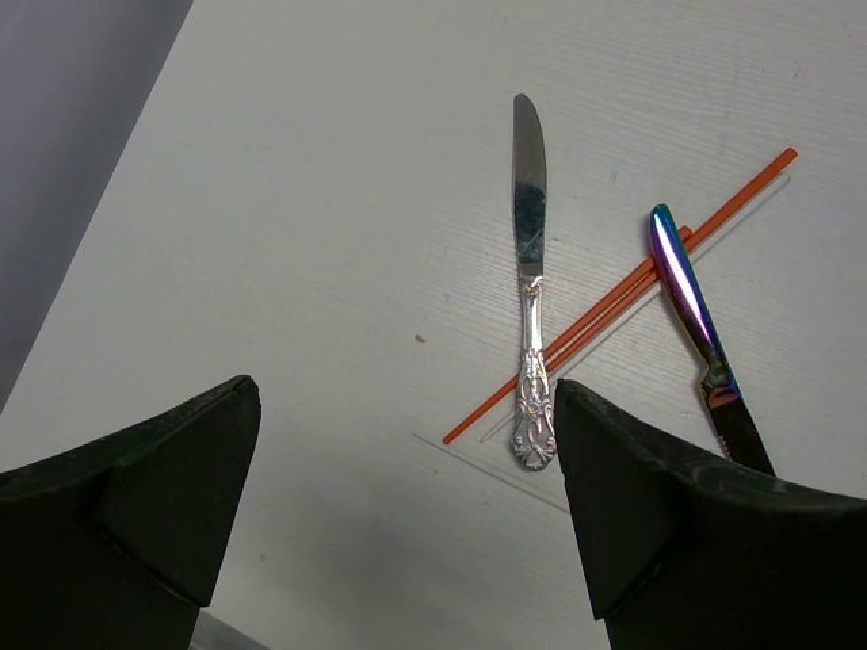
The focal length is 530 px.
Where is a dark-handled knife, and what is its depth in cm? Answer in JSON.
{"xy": [724, 400], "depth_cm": 28.8}
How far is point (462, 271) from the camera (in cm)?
32.7
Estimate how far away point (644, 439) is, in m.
0.097
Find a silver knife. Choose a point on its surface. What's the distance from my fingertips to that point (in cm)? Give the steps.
Where the fingertips would meet: at (404, 390), depth ≈ 14.9 cm
Silver knife: at (534, 446), depth ≈ 30.1 cm
Ahead = object depth - fingertip depth = 30.1 - 14.9 = 15.2 cm
Right of the fingertips ≈ 6.8 cm
Down from the fingertips ≈ 4.9 cm
Total distance = √(ahead² + right² + down²) = √(15.2² + 6.8² + 4.9²) = 17.4 cm
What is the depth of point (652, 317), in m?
0.306
